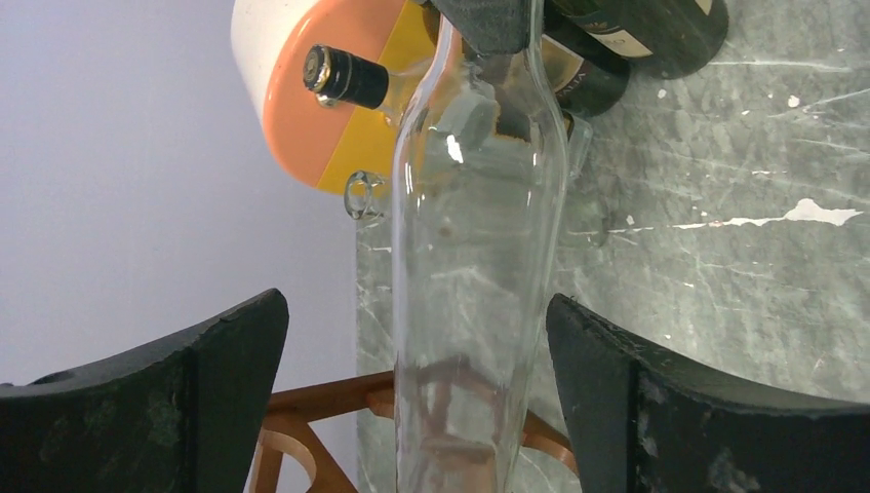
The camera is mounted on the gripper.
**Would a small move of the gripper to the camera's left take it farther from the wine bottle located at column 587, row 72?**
yes

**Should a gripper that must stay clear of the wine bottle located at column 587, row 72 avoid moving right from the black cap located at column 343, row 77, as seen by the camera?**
yes

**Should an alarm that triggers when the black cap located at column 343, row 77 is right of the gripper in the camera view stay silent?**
yes

